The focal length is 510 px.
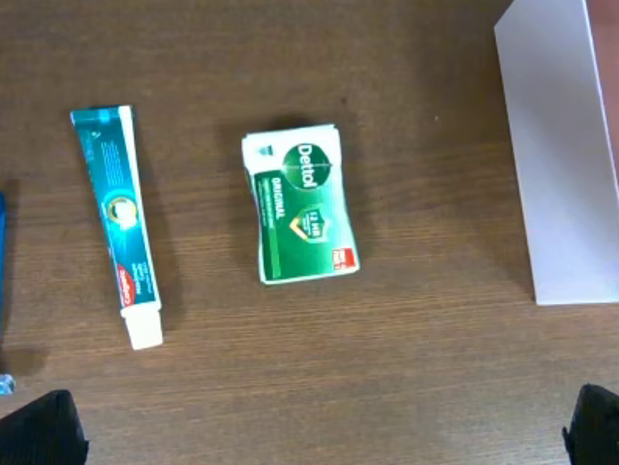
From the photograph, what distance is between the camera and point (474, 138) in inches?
12.87

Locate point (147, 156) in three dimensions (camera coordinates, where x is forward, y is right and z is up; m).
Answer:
(0.314, -0.099, 0.046)

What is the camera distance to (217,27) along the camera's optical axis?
0.331m

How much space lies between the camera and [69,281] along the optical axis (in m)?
0.298

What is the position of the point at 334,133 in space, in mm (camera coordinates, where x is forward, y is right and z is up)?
(294, 15, 57)

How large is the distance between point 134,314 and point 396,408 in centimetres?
15.8

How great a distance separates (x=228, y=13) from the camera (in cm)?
33.3

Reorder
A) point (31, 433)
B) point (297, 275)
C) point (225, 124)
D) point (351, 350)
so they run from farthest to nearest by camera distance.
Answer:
point (225, 124), point (351, 350), point (297, 275), point (31, 433)

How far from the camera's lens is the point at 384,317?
304 millimetres

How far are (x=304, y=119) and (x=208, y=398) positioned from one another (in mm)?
178

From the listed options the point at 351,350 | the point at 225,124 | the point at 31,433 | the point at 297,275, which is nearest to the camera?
the point at 31,433

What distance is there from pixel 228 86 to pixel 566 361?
27.2cm

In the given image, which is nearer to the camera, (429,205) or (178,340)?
(178,340)

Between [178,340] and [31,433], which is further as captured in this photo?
[178,340]

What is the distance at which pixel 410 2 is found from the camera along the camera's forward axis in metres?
0.342

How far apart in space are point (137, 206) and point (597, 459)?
0.851ft

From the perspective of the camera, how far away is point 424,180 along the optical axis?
320mm

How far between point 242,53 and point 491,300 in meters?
0.222

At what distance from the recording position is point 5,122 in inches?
12.32

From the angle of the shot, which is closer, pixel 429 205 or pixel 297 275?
pixel 297 275

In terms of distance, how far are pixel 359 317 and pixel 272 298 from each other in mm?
53

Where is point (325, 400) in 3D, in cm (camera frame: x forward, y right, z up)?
(29.4, 0.9, -9.8)

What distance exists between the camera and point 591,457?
0.283ft
